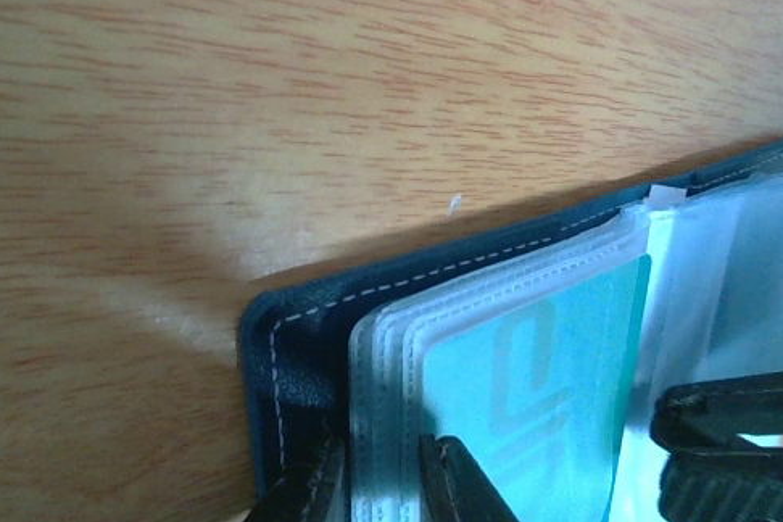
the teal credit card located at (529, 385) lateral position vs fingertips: Right 2.5 centimeters
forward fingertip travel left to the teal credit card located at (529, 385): 1.5 centimeters
